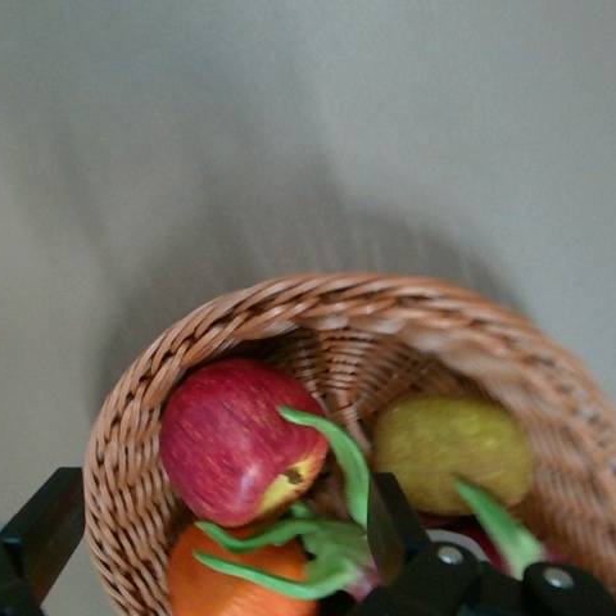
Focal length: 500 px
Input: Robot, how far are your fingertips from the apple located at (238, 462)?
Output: 32 mm
